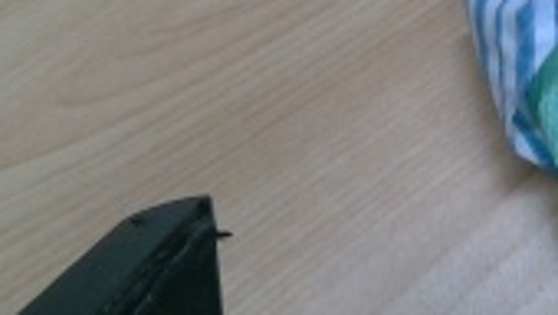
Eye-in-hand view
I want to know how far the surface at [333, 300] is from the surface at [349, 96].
roughly 5.3 cm
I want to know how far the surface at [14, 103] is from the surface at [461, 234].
roughly 12.6 cm
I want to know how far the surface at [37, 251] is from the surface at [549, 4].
roughly 13.5 cm
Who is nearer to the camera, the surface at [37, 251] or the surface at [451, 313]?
the surface at [451, 313]
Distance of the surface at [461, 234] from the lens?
roughly 16.2 cm
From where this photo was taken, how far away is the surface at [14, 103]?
roughly 21.0 cm
